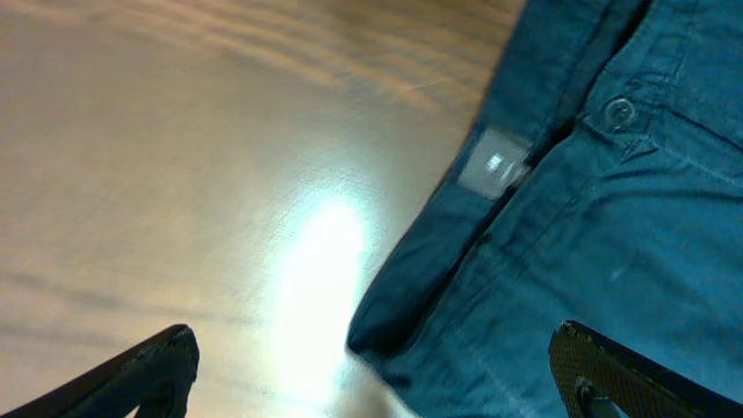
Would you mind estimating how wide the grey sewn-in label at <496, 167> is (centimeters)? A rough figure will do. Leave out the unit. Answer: 4
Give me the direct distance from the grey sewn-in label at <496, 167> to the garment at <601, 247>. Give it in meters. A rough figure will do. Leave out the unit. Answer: 0.09
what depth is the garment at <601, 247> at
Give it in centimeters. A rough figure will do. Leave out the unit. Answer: 25
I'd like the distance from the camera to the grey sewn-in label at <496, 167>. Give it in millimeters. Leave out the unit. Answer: 238
